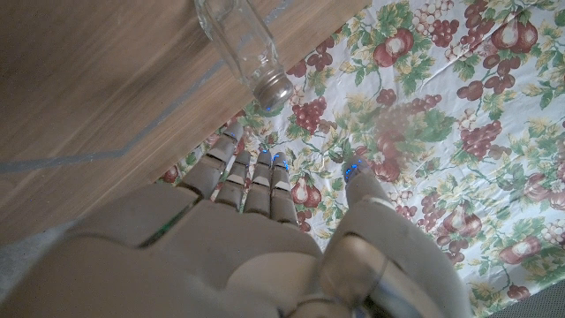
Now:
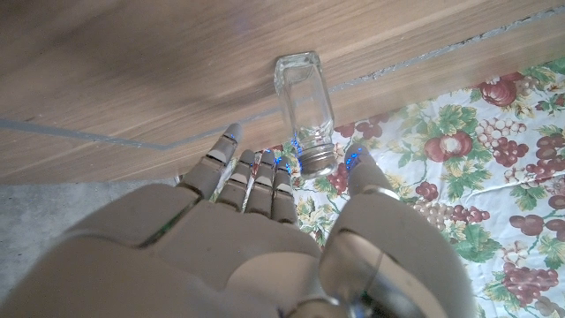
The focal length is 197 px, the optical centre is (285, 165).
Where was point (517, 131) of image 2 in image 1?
[447, 9]
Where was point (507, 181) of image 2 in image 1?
[448, 60]
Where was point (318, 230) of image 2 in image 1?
[305, 175]
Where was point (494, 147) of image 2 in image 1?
[431, 32]
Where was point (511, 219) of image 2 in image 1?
[458, 92]
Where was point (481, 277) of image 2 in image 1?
[446, 152]
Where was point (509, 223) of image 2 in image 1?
[458, 97]
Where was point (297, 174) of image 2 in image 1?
[268, 132]
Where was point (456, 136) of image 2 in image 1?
[398, 35]
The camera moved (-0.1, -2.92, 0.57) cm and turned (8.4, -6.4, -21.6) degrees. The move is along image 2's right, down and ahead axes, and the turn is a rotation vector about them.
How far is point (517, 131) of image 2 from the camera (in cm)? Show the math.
Same point in image 1: (447, 9)
Lens distortion: small, but non-square pixels can throw off triangulation
Estimated depth: about 43.1 cm
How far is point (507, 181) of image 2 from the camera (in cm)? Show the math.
Same point in image 1: (448, 60)
Lens distortion: small, but non-square pixels can throw off triangulation
Estimated depth: about 42.9 cm
